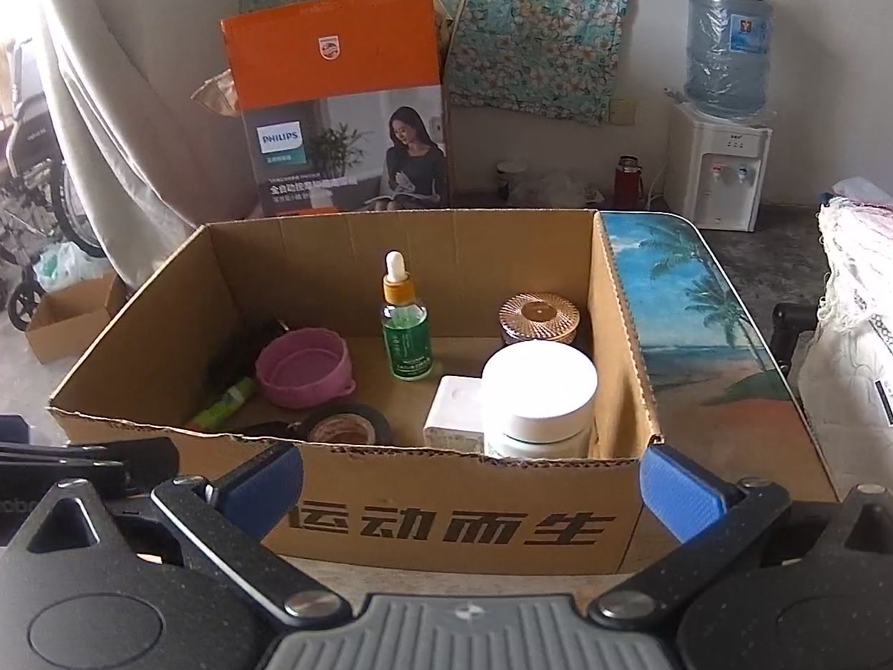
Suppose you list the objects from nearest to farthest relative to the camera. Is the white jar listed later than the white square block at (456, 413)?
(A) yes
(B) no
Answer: (B)
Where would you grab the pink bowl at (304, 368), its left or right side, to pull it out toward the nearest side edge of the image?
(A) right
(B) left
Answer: (B)
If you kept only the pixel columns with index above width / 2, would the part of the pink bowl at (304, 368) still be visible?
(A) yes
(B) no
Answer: (B)
